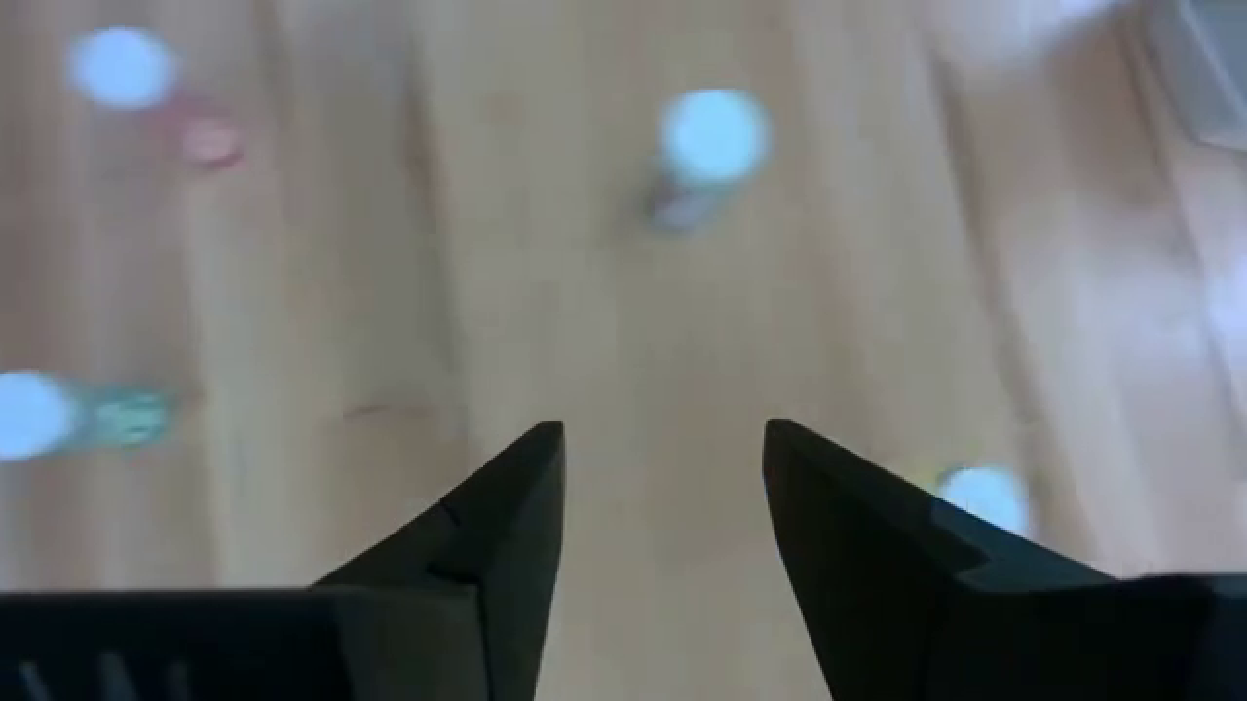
Input: The white cap at (716, 125) — how wide is it in reality?
Output: 0.030 metres.
Input: How far back from the lens is the white cap at (716, 125)?
(A) 0.173 metres
(B) 0.364 metres
Output: (A)
